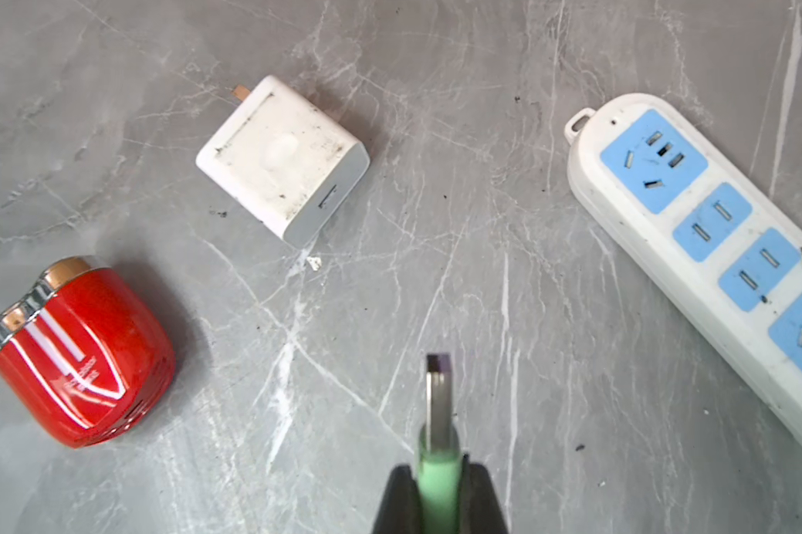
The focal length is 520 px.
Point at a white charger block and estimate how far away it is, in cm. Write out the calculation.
Pixel: (284, 159)
Edge pixels: (229, 117), (338, 204)
Size in the image = sqrt((338 - 229)^2 + (204 - 117)^2) = 139 px
Actual size: about 6.1 cm
Depth = focal length * actual size / size in the image = 520 * 6.1 / 139 = 22.8 cm
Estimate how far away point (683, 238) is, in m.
0.212
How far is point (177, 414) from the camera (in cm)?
23.3
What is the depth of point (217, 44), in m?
0.288
